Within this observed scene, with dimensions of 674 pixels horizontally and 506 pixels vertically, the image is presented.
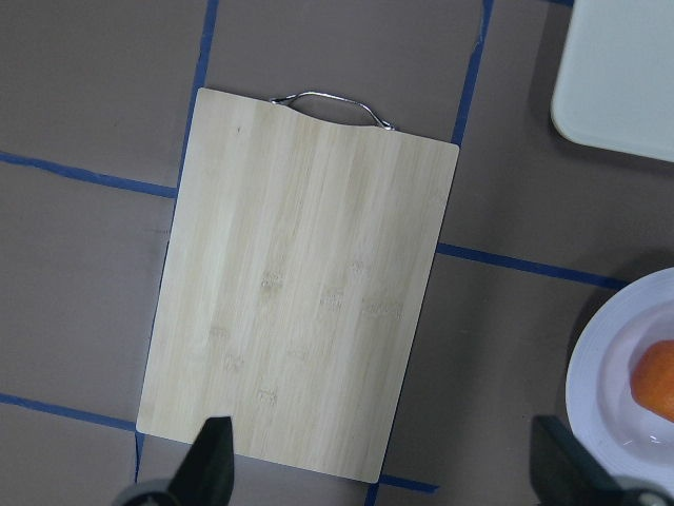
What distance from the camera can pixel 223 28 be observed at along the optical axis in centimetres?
44.3

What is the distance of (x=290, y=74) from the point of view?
1.462 ft

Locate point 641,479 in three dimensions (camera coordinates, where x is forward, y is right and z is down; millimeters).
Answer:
(455, 283, 210)

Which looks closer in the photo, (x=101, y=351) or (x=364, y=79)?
(x=364, y=79)

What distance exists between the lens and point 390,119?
448 millimetres

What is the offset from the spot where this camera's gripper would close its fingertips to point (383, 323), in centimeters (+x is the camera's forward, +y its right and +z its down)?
(29.8, 2.9, 0.6)

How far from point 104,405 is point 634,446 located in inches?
20.16

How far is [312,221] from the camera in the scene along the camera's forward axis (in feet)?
1.475

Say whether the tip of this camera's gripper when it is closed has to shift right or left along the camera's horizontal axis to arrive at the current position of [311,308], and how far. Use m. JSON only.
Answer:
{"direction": "left", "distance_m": 0.039}

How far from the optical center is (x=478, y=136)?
44.8cm

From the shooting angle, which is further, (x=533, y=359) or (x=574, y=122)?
(x=533, y=359)

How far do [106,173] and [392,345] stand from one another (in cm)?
31.3

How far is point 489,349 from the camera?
18.51 inches

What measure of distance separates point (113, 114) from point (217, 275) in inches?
7.01

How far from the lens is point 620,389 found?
18.05 inches

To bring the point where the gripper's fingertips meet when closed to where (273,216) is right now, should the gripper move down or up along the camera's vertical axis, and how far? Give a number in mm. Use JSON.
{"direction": "up", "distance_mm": 93}

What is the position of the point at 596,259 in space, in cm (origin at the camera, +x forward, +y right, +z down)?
(45.9, 24.1, 0.5)

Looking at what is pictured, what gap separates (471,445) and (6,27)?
59.0 centimetres

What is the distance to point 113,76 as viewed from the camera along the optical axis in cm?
44.9

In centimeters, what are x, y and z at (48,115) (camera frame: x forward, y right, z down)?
(45.4, -27.1, -13.0)

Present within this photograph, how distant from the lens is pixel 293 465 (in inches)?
18.63

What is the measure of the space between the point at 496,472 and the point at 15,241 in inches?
20.47

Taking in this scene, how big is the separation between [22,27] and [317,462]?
0.491 m

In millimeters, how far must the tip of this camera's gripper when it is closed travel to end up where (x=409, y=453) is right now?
355
